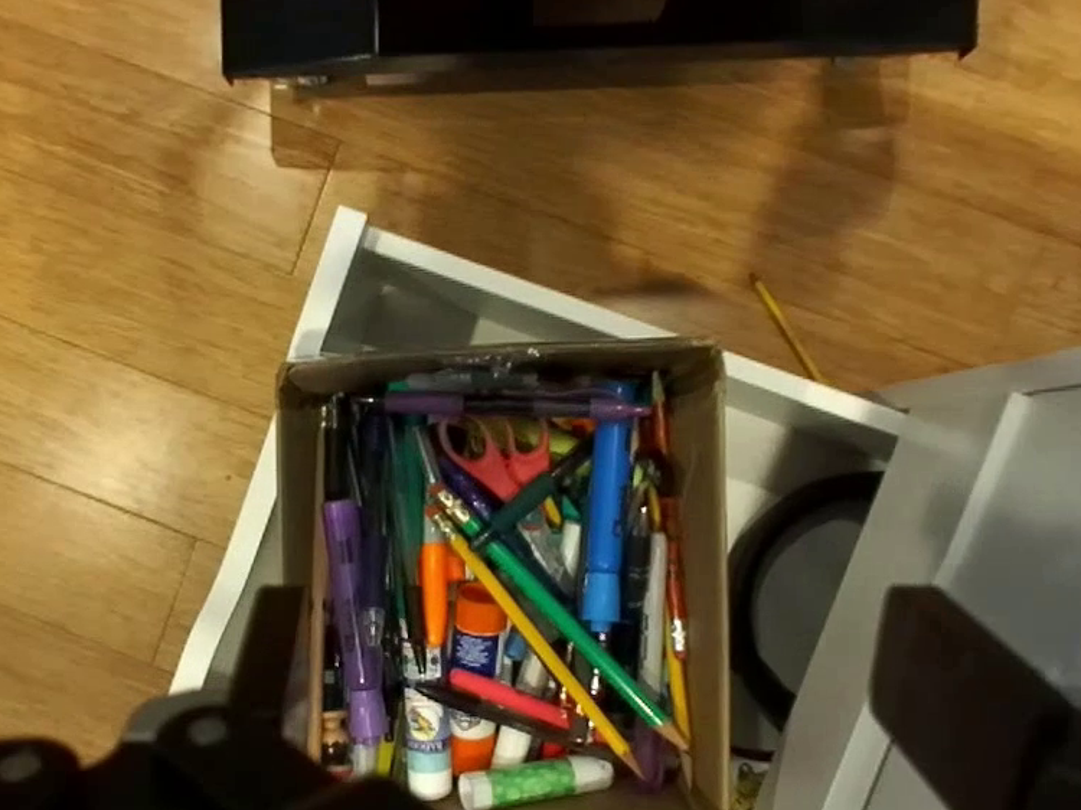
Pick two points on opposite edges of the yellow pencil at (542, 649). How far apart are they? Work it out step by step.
Physical size ≈ 15.5 cm
Endpoints: (438, 518), (642, 775)
Size in pixels = √((642 − 438)² + (775 − 518)²) = 328 px
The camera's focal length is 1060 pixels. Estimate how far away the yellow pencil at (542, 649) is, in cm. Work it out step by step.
Distance = focal length × physical size / size in pixels = 1060 × 15.5 / 328 = 50.1 cm
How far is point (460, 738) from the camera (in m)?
0.54
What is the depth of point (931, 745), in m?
0.14
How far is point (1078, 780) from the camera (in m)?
0.10
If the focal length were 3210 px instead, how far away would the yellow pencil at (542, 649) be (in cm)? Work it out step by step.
Distance = focal length × physical size / size in pixels = 3210 × 15.5 / 328 = 151.7 cm
